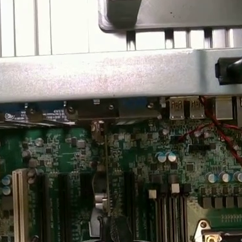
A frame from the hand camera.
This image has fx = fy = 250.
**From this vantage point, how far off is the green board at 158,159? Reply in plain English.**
Somewhere near 23.5 cm.

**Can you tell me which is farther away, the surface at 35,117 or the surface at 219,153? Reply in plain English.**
Looks like the surface at 219,153.

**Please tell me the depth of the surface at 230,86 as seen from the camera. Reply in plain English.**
Depth: 9.5 cm.

